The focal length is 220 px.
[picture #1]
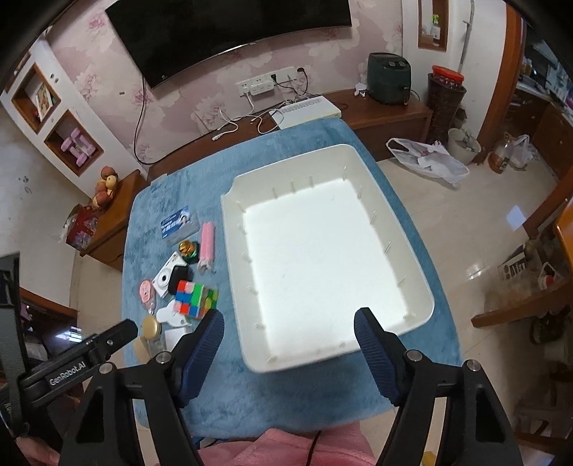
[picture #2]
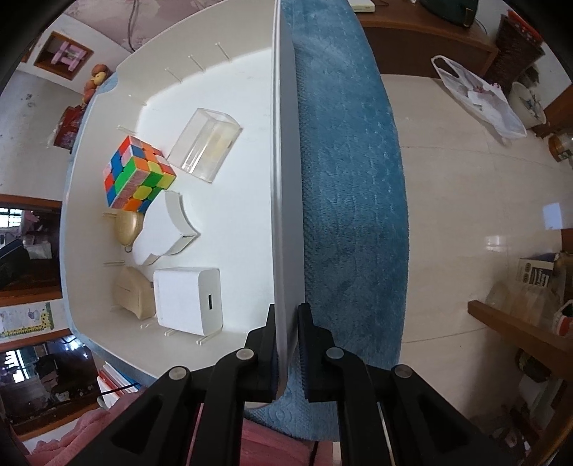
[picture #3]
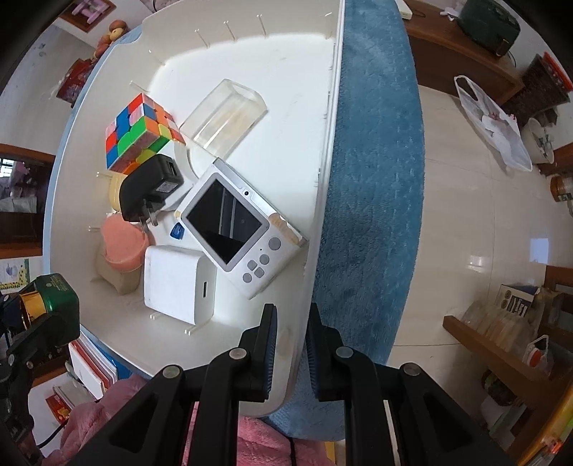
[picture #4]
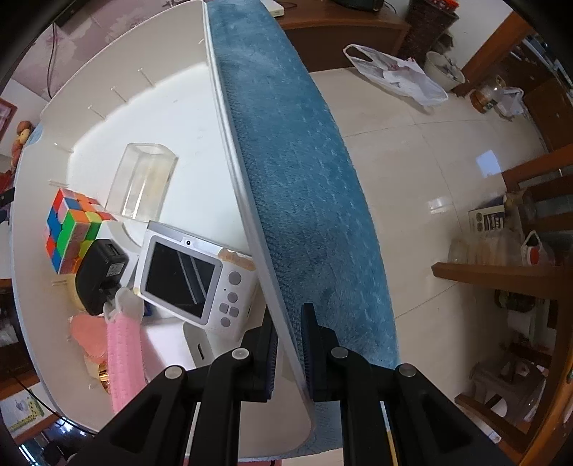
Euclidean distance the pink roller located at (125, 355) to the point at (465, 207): 123 cm
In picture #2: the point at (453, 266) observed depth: 69 cm
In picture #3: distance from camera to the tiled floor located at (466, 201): 70 cm
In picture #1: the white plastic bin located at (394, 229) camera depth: 29 cm
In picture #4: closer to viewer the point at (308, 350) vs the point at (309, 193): the point at (308, 350)
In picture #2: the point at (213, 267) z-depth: 18 cm
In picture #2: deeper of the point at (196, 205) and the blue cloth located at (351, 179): the point at (196, 205)
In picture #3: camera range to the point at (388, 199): 15 cm
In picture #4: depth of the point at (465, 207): 81 cm
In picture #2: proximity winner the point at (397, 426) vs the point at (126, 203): the point at (397, 426)
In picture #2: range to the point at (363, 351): 15 cm
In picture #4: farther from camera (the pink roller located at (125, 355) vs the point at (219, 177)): the point at (219, 177)
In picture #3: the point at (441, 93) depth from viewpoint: 67 cm
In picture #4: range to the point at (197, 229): 15 cm
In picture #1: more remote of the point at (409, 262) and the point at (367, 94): the point at (367, 94)
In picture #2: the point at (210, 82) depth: 19 cm
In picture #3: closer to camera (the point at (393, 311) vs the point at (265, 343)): the point at (265, 343)
